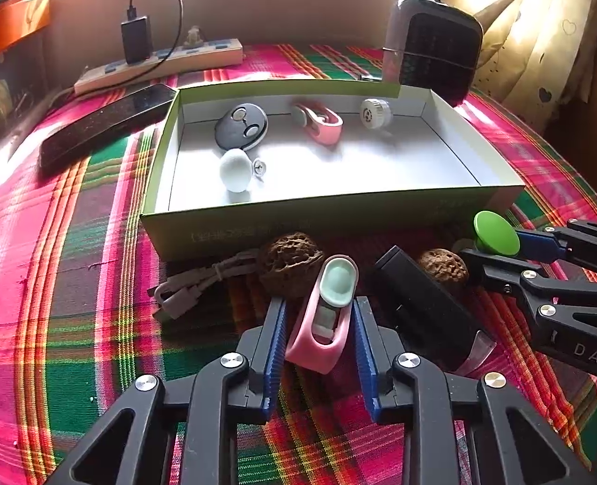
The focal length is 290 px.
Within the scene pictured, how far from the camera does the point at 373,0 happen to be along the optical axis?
421 mm

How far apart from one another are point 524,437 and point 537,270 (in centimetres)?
8.8

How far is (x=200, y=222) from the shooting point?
0.122 meters

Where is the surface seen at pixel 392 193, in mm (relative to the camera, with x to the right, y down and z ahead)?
(45, -24, 133)

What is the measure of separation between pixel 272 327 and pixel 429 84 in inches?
12.27

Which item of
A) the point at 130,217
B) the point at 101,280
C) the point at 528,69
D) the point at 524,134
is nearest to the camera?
the point at 101,280

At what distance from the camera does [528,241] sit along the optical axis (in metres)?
0.132

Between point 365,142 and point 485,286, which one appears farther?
point 365,142

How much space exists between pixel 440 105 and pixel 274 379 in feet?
0.880

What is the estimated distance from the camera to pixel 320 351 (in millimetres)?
97

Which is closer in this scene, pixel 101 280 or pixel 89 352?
pixel 89 352

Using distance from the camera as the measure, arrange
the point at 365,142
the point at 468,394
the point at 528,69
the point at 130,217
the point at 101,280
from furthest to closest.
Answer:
the point at 528,69
the point at 365,142
the point at 130,217
the point at 101,280
the point at 468,394

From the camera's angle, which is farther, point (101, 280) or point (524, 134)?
point (524, 134)

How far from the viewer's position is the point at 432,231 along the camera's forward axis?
167 millimetres

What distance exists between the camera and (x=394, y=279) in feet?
0.384

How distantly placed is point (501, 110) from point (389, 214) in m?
0.412

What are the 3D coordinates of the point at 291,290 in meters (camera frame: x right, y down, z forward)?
(-0.003, 0.020, 0.119)

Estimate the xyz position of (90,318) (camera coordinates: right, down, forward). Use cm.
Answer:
(-10.9, 4.0, 11.7)

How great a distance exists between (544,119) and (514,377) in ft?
3.145

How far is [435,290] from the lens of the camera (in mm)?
111

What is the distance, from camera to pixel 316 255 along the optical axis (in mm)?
120

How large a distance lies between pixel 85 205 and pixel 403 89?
0.949ft

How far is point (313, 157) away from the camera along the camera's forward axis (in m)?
0.202
